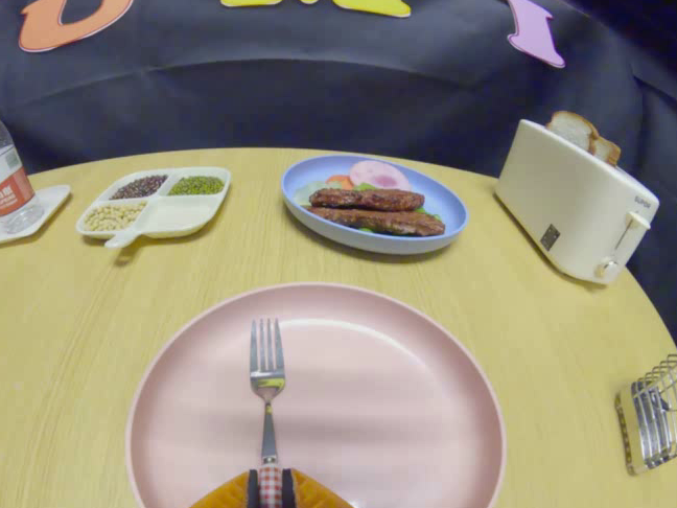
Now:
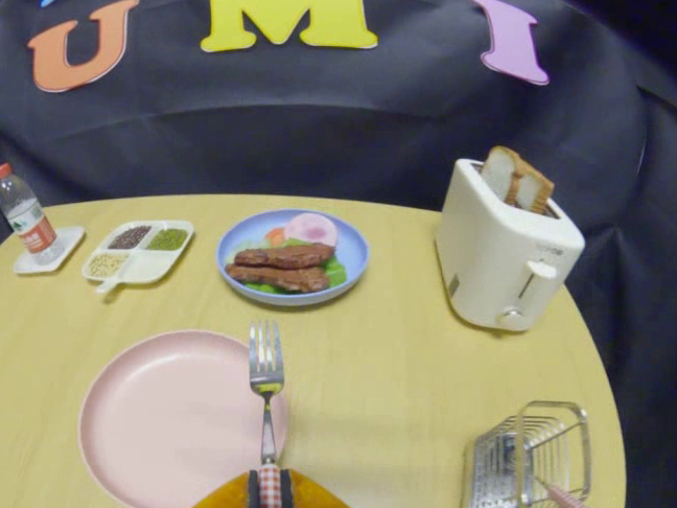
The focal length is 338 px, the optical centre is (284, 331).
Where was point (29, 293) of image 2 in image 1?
[3, 264]
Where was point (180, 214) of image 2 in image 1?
[202, 163]
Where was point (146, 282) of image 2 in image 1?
[180, 233]
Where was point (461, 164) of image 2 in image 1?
[528, 124]
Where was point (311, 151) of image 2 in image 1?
[339, 108]
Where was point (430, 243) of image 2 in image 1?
[495, 201]
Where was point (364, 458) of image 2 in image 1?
[553, 432]
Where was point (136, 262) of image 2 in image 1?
[158, 212]
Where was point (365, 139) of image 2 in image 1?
[396, 99]
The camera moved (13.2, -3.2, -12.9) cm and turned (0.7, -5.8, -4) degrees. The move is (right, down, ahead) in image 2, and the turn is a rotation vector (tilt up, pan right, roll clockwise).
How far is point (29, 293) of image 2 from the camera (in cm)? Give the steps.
Match in image 1: (3, 264)
Lens distortion: too large to triangulate
Estimated depth ≈ 45.3 cm
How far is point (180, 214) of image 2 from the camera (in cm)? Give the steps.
Match in image 1: (202, 163)
Lens distortion: too large to triangulate
Estimated depth ≈ 57.5 cm
